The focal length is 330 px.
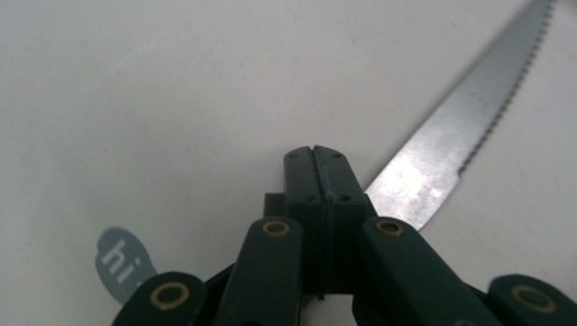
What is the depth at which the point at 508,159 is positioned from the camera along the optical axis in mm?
108

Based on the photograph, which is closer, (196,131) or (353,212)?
(353,212)

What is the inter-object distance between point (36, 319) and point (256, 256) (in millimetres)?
99

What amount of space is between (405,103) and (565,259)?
0.066 m

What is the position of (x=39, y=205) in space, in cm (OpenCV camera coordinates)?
(-9.1, 1.5, 11.8)

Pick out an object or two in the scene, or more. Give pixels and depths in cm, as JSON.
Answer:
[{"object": "tray", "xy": [148, 86], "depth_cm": 12.2}]

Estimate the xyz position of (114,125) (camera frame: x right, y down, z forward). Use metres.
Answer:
(-0.064, -0.014, 0.121)

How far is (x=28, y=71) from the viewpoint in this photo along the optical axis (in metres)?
0.128

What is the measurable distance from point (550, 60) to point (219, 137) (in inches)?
4.50

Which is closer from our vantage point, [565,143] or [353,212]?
[353,212]

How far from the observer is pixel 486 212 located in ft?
0.346

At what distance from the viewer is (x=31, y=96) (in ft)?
0.414

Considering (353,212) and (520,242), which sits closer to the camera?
(353,212)

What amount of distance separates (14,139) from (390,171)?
0.456 ft

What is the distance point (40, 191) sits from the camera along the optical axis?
0.119 m

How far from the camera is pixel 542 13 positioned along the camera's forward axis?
0.115 m

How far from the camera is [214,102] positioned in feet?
0.390

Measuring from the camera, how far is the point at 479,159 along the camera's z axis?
10.8cm
